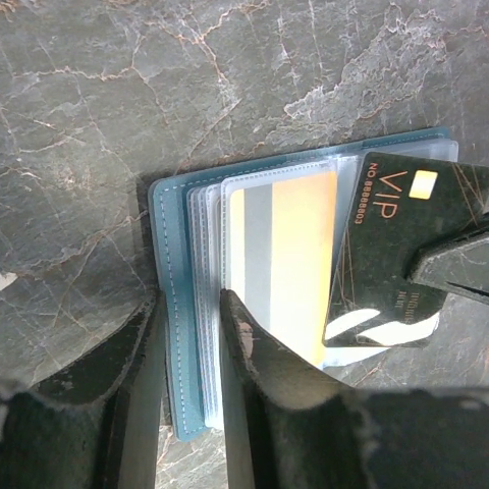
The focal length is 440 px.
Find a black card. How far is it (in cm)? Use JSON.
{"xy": [419, 203], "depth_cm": 17.3}
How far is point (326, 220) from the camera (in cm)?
16.9
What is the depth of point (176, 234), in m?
0.147
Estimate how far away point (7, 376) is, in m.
0.135
